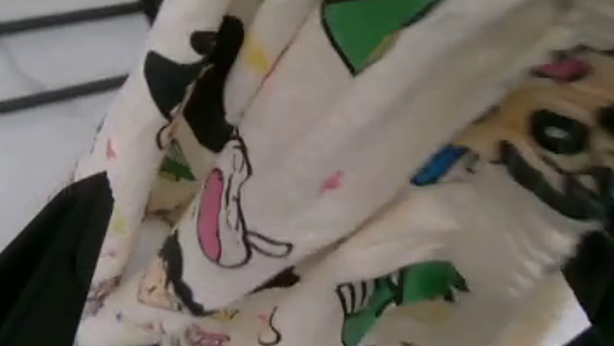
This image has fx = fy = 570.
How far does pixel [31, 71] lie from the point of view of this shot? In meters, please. 0.922 meters
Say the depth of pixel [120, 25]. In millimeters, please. 1019 millimeters
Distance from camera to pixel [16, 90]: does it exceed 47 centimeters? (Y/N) Y
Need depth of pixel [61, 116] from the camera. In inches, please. 35.7 inches
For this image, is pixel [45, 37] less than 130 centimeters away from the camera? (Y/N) Y
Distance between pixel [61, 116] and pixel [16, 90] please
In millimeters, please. 82 millimeters
